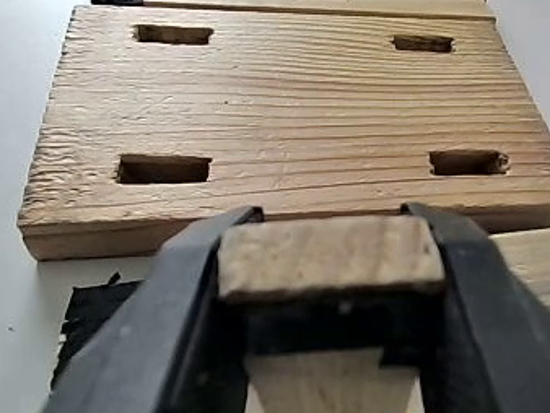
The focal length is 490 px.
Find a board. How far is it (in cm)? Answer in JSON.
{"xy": [186, 116], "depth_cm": 22.1}
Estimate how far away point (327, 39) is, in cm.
26.7
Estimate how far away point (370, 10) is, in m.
0.290
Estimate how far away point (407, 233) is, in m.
0.073
